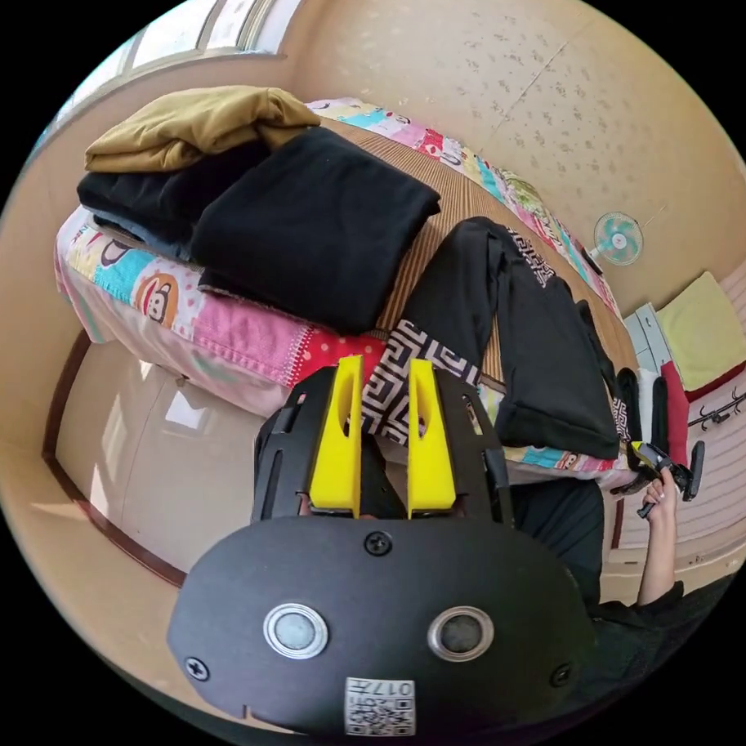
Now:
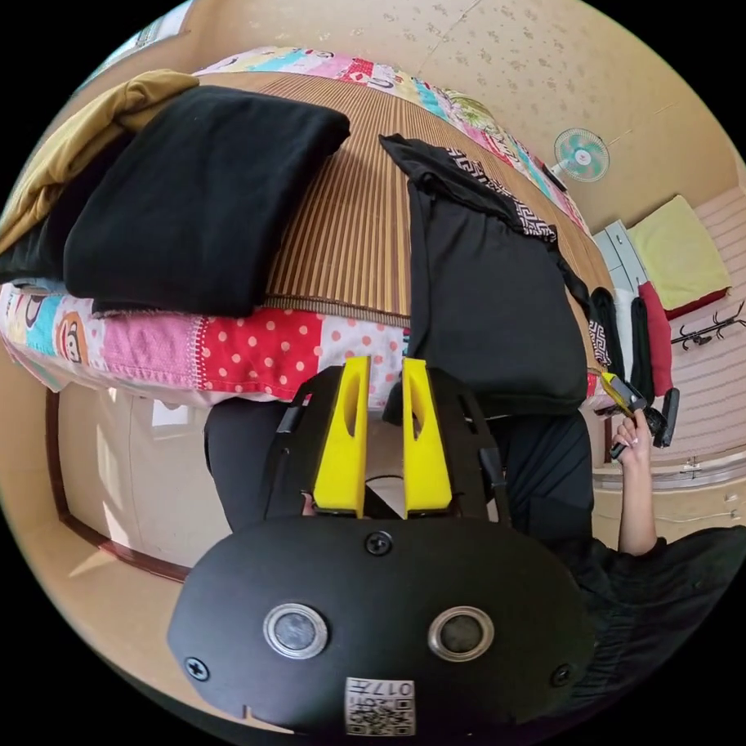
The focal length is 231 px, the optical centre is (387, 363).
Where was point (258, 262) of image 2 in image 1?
[381, 298]
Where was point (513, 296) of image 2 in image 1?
[550, 366]
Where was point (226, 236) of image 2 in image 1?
[359, 270]
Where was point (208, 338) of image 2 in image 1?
[312, 345]
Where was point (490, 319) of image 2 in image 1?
[531, 383]
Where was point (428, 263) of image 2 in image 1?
[489, 329]
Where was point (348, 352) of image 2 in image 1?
hidden
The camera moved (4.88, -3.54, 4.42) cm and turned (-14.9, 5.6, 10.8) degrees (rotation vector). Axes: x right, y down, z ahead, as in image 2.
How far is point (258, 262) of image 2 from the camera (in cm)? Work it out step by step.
Match in image 1: (381, 298)
Lens distortion: too large to triangulate
Estimated depth ~ 13.7 cm
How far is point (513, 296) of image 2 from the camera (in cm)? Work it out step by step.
Match in image 1: (550, 366)
Lens distortion: too large to triangulate
Estimated depth ~ 31.8 cm
